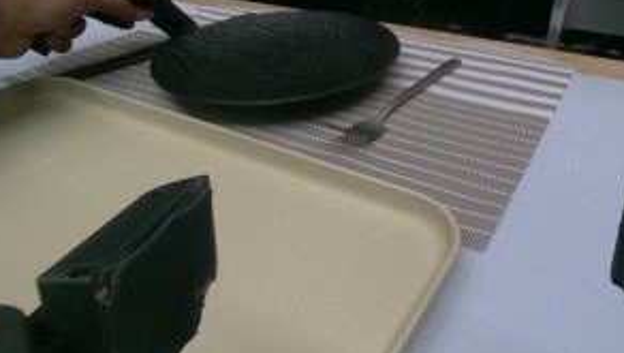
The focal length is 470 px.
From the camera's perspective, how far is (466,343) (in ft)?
0.599

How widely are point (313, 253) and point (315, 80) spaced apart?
7.41 inches

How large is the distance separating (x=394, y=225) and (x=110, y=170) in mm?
183

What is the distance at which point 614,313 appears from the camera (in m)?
0.183

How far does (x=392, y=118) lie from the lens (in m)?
0.336

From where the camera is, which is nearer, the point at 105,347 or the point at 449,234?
the point at 105,347

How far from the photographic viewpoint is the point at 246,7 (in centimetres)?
64.2

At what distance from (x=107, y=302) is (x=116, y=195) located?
23.8 cm

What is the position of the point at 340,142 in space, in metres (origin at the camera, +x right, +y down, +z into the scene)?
(0.020, -0.023, 0.313)

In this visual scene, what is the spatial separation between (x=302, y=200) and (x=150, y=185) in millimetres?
94

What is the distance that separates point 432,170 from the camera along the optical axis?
0.278 m

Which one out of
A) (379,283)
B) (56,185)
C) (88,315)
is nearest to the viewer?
(88,315)

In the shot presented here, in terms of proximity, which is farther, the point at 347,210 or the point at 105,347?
the point at 347,210

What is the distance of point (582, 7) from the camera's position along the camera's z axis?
1.458 metres

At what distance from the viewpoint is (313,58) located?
1.358 feet

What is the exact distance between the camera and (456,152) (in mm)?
292

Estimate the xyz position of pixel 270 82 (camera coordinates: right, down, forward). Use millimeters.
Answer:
(-32, -76, 381)

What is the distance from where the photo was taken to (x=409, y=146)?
0.994 feet

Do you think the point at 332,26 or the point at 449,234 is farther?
the point at 332,26

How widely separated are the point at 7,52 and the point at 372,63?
11.24 inches

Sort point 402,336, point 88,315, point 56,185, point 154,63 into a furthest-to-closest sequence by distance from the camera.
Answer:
point 154,63 > point 56,185 > point 402,336 > point 88,315

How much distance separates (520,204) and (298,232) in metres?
0.122

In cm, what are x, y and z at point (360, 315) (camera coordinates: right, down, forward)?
(2.1, 5.9, 19.7)
